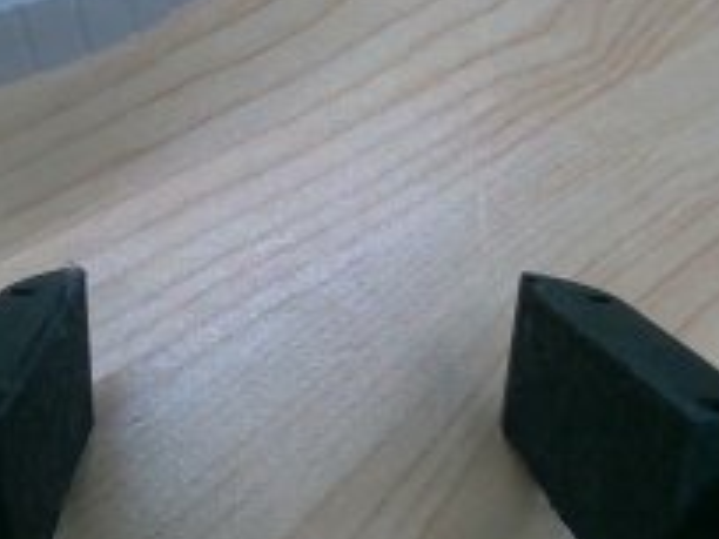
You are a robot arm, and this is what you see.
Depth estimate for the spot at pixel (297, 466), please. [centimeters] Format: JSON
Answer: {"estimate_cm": 10.3}
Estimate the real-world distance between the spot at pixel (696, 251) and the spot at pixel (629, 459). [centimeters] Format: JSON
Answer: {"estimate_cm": 6.7}
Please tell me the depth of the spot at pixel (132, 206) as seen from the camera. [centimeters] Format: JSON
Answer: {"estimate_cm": 12.1}
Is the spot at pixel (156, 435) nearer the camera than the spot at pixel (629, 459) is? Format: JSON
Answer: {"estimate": false}
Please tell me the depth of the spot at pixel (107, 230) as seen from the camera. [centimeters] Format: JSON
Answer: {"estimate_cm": 11.8}
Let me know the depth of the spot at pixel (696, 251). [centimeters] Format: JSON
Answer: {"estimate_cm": 13.2}
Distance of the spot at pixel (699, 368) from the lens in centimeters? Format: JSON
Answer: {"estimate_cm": 7.6}
